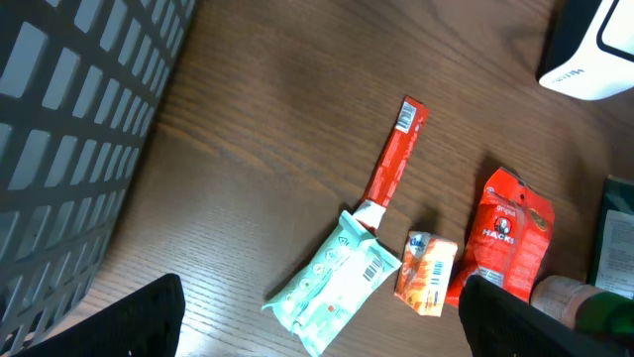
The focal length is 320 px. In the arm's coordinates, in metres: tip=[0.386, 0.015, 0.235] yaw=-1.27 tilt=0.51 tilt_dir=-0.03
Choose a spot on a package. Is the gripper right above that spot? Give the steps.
Package: pixel (511, 231)
Where the gripper would land: (274, 216)
Error right in the image ≈ 0.242 m
Error up in the image ≈ -0.011 m
Image right, in the arm's axes = (cos(yaw), sin(yaw)) = (cos(-1.27), sin(-1.27)) = (0.296, -0.955)
Image up, in the arm's axes = (-sin(yaw), cos(yaw)) = (0.955, 0.296)
Move = error right × image right + error up × image up = 0.242 × (0.296, -0.955) + (-0.011) × (0.955, 0.296) = (0.061, -0.234) m
Target = tip + move = (0.386, 0.015) + (0.061, -0.234) = (0.447, -0.219) m
Distance to move = √(0.061² + (-0.234)²) = 0.242 m
Lined up (within 0.02 m)? 0.242 ≥ 0.02, so no
